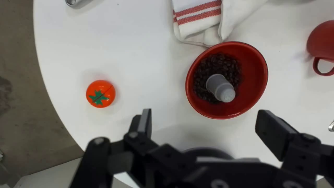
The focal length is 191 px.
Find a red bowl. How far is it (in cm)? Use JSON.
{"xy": [252, 78], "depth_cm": 41.2}
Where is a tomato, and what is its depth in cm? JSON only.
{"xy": [100, 94], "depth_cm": 38.7}
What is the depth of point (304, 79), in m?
0.452
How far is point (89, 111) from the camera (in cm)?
44.8
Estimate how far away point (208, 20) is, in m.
0.347
